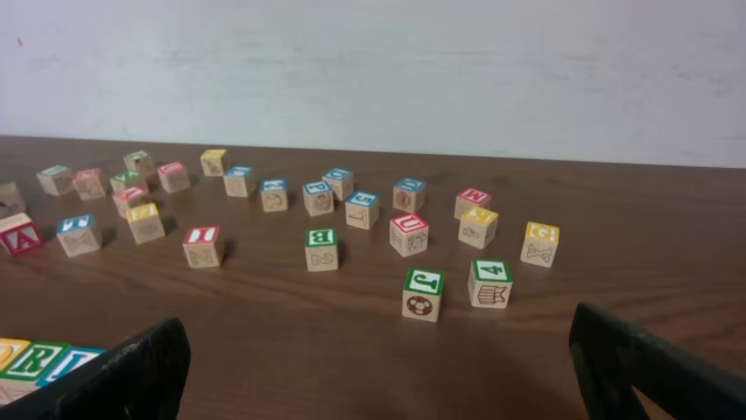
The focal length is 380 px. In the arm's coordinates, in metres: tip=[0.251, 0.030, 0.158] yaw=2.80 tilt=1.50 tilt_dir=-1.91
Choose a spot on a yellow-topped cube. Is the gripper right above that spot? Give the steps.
Yellow-topped cube: at (542, 233)
Going straight down, the gripper lands: below the picture
Offset right in the picture ≈ 0.168 m
Offset up in the picture ≈ 0.247 m
Picture right, in the arm's axes = (cos(yaw), sin(yaw)) = (cos(2.80), sin(2.80)) = (-0.942, 0.335)
Picture up, in the arm's axes = (-sin(yaw), cos(yaw)) = (-0.335, -0.942)
Move = offset right × picture right + offset up × picture up = 0.168 × (-0.942, 0.335) + 0.247 × (-0.335, -0.942) = (-0.241, -0.176) m
New position = tip + move = (0.251, 0.030) + (-0.241, -0.176) = (0.010, -0.146) m
Distance to move = √((-0.241)² + (-0.176)²) = 0.298 m
Lined up (within 0.02 m)? 0.298 ≥ 0.02, so no
